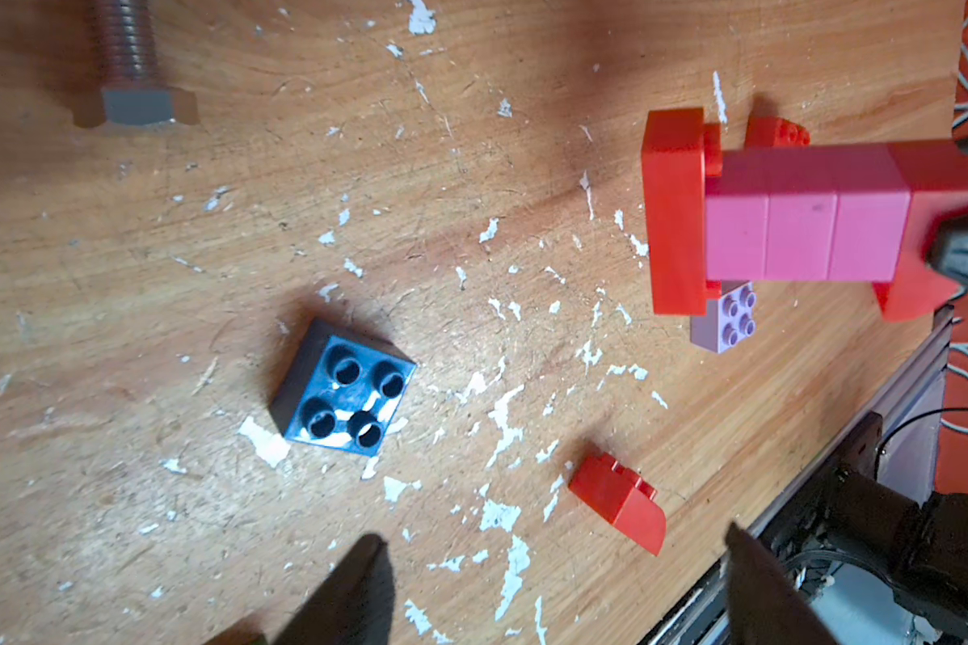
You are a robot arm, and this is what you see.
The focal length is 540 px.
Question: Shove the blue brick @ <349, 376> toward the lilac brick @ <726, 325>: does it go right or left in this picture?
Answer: Right.

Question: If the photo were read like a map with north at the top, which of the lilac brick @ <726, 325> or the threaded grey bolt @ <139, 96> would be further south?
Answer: The lilac brick.

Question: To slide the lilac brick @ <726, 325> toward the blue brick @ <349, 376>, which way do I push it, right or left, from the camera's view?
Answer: Left.

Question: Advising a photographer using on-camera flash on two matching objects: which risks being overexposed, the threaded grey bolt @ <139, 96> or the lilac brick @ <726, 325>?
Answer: The threaded grey bolt.

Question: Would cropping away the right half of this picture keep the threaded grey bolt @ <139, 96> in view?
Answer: Yes.

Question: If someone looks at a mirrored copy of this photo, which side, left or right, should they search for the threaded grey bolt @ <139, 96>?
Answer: Right.

